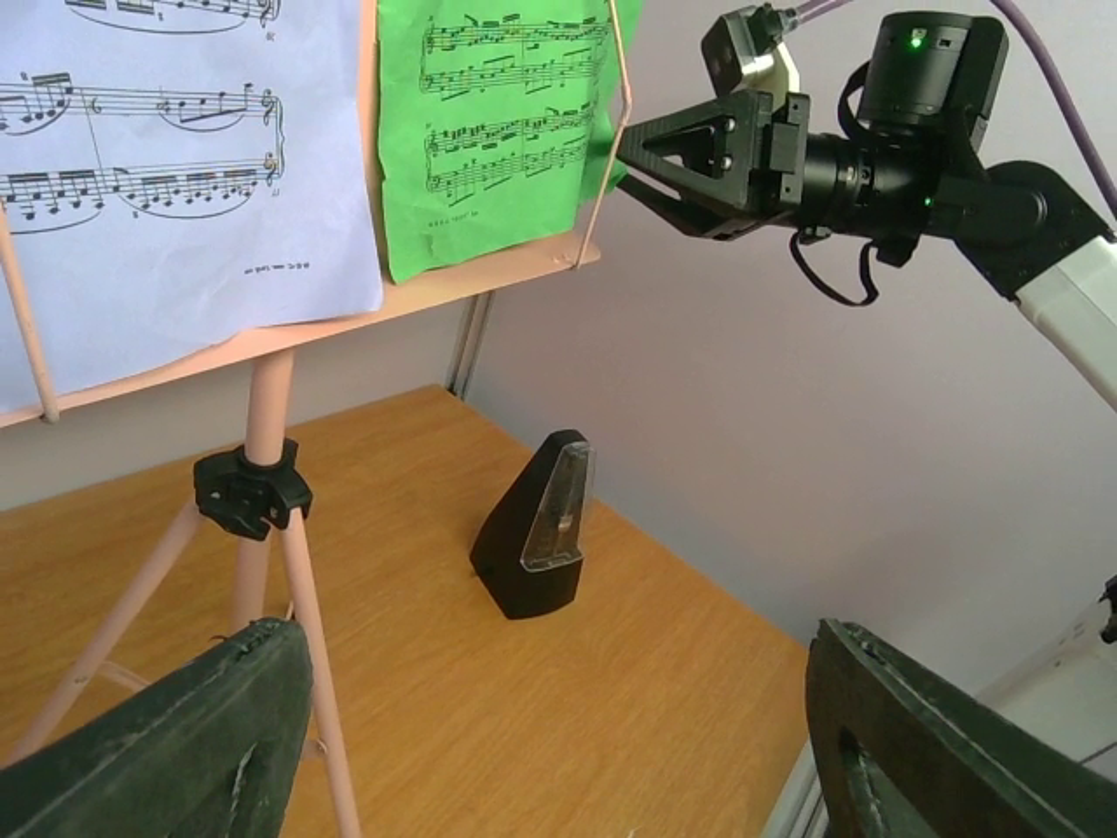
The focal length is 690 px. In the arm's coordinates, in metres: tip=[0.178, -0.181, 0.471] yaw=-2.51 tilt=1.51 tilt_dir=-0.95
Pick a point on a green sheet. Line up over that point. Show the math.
Green sheet: pixel (498, 88)
Spot straight below the gripper: below the picture
Gap right in the picture ≈ -0.044 m
Gap up in the picture ≈ 0.261 m
Picture right, in the arm's axes = (cos(yaw), sin(yaw)) = (cos(-2.51), sin(-2.51)) = (-0.807, -0.590)
Picture up, in the arm's axes = (-sin(yaw), cos(yaw)) = (0.590, -0.807)
Move = gap right × picture right + gap up × picture up = -0.044 × (-0.807, -0.590) + 0.261 × (0.590, -0.807) = (0.189, -0.185) m
Goal = tip + move = (0.178, -0.181) + (0.189, -0.185) = (0.367, -0.366) m
Distance to move = √(0.189² + (-0.185)²) = 0.264 m
Already lined up (within 0.02 m)? 0.264 ≥ 0.02, so no
